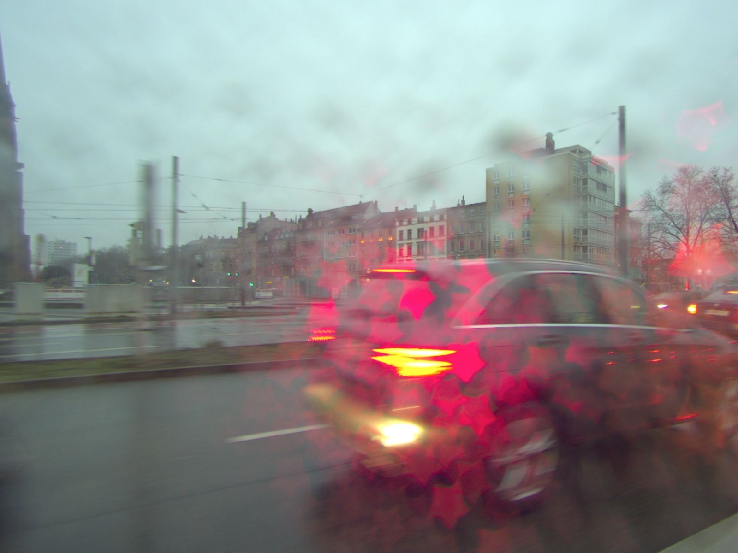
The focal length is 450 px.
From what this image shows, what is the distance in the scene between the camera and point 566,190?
72088mm

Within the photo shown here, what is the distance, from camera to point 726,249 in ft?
55.2

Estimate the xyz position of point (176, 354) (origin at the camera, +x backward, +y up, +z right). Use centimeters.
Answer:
(-789, -129, -327)

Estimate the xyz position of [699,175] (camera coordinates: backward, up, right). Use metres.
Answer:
(-17.08, 3.77, 12.81)

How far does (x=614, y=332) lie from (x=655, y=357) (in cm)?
48

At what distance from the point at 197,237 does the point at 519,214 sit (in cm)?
6077

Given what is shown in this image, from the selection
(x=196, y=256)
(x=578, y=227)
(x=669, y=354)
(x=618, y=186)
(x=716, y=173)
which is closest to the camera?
(x=669, y=354)

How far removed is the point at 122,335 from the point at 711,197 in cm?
2372

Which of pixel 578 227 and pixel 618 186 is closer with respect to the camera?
pixel 618 186

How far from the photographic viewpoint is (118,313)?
17293 mm

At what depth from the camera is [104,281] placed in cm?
1835

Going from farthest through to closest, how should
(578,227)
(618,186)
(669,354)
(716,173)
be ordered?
(578,227), (716,173), (618,186), (669,354)

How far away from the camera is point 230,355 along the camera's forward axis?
798cm

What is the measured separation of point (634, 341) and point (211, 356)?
651 cm

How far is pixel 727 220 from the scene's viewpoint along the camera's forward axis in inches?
659

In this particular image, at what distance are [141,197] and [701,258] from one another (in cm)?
1933

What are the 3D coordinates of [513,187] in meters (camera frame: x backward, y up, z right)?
(-78.95, 15.03, 25.43)

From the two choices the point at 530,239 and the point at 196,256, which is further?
the point at 530,239

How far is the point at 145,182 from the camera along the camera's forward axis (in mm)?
8150

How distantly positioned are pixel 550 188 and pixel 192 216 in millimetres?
60611

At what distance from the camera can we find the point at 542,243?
2949 inches

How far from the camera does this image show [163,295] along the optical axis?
719 inches

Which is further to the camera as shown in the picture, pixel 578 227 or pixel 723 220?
pixel 578 227
